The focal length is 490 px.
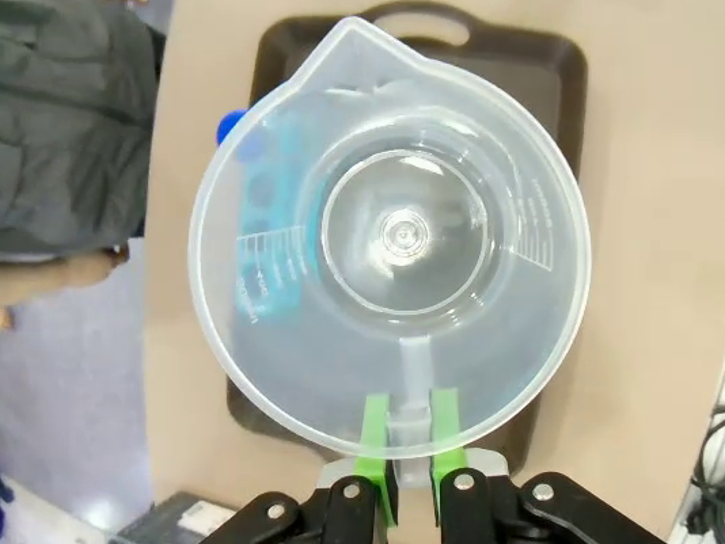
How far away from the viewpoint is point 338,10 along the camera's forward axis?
1.384 ft

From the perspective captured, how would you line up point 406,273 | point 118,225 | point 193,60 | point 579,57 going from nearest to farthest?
point 406,273 < point 579,57 < point 193,60 < point 118,225

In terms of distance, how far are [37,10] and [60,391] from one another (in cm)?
183.9

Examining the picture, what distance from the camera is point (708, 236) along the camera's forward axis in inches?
14.34

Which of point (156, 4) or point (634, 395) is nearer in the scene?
point (634, 395)

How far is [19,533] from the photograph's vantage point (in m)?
2.052

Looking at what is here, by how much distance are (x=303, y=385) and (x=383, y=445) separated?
2.9cm

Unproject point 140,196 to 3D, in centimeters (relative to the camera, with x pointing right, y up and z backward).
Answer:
(-28.3, 9.9, -58.2)

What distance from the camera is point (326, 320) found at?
16.6 cm

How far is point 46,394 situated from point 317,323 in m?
2.181

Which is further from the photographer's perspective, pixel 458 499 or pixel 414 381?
pixel 414 381

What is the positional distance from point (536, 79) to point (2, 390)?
99.46 inches

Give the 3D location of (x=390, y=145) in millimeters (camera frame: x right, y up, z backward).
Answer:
(9, 40, -151)

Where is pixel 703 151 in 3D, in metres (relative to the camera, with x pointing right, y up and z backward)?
(0.303, 0.111, -0.357)

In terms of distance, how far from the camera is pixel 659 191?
0.373 m

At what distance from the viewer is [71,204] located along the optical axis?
476 mm

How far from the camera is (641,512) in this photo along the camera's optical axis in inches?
15.81

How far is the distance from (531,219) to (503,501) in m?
0.075

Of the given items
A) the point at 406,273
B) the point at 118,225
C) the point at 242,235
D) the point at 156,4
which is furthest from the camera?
the point at 156,4

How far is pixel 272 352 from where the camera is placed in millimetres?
130

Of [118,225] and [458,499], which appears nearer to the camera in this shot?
[458,499]

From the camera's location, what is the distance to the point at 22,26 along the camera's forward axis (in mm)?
363

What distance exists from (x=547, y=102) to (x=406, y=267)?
28.4 centimetres
